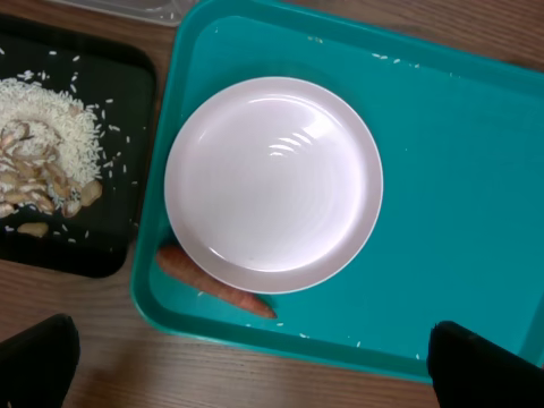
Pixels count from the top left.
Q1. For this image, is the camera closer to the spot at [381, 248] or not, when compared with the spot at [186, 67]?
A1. nope

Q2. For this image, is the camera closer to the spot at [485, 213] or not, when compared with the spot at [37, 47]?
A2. nope

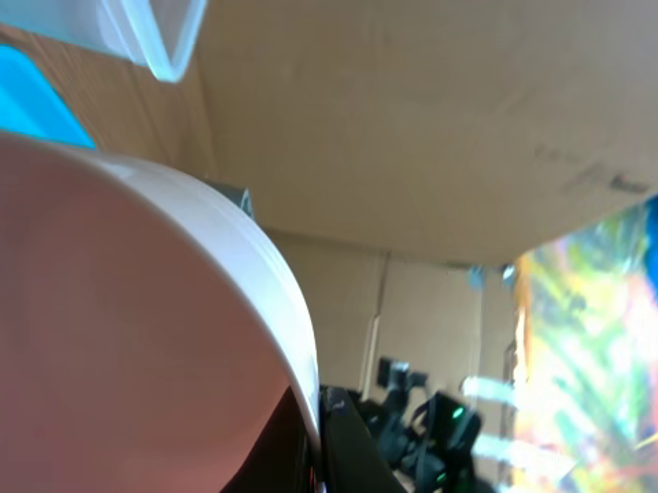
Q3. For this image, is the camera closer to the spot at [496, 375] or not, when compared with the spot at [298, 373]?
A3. nope

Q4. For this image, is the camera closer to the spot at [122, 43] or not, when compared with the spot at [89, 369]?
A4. nope

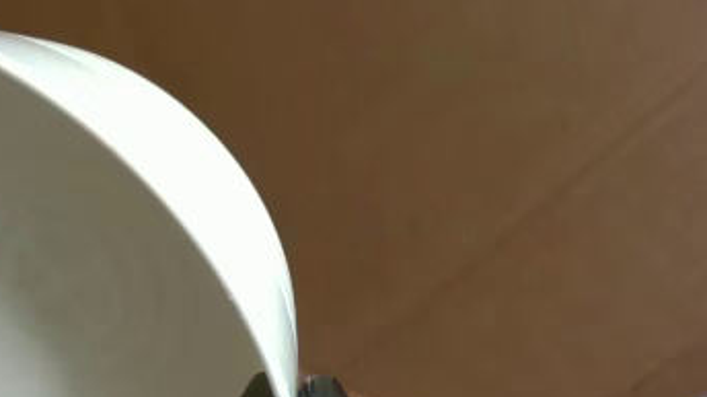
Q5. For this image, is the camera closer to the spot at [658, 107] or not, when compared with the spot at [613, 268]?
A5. yep

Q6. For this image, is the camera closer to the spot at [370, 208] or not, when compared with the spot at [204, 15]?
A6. nope

